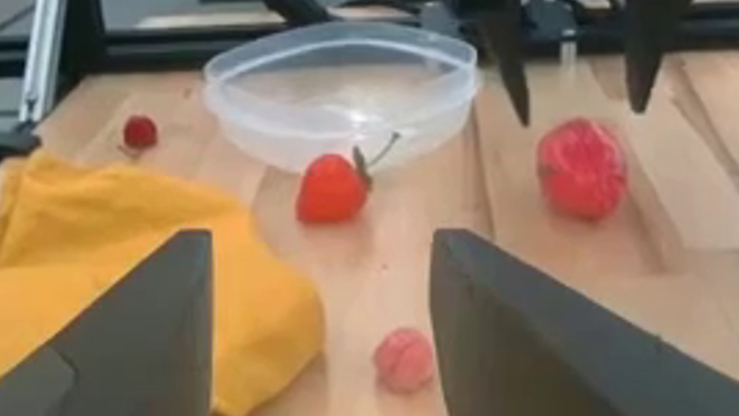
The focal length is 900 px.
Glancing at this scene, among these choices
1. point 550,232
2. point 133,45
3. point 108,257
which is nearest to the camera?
point 108,257

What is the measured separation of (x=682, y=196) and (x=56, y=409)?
51.1 centimetres

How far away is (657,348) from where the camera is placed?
0.079m

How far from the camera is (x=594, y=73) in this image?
72.1 cm

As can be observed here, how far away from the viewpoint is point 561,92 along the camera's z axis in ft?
2.258

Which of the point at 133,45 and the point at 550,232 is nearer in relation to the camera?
the point at 550,232

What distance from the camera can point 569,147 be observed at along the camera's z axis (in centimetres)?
50.6

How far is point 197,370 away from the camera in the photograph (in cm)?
8.7

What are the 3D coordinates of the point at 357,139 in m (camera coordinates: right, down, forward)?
(-0.009, -0.044, 0.561)

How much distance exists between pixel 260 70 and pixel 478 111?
164mm

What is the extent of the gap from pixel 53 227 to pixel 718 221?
355 mm

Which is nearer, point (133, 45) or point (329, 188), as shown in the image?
point (329, 188)

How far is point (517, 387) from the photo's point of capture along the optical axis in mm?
85

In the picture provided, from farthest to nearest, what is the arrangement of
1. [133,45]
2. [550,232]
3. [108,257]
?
[133,45], [550,232], [108,257]

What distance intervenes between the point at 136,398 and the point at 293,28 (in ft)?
2.387

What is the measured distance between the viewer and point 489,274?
3.71 inches

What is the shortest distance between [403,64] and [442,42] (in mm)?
39

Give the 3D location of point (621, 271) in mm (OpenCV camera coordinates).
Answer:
(122, 30, 465)

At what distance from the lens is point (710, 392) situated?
0.072 meters

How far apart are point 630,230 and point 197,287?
1.448 ft

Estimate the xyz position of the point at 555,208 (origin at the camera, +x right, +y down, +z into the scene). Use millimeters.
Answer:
(102, -2, 523)

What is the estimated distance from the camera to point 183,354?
7.9cm
